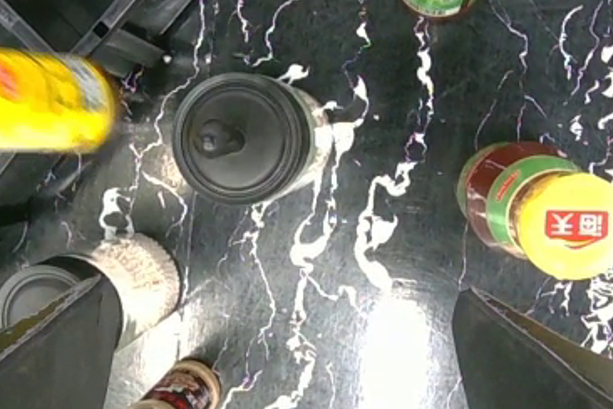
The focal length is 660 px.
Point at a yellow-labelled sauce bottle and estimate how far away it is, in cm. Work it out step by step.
Position in the image: (14, 99)
Edges: (2, 150), (13, 50)
Size in the image = sqrt((13 - 2)**2 + (150 - 50)**2) = 101 px
Actual size ~ 3.8 cm
Depth = focal length * actual size / size in the image = 660 * 3.8 / 101 = 24.8 cm
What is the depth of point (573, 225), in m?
0.200
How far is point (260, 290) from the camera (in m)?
0.422
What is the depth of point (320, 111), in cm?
38.8
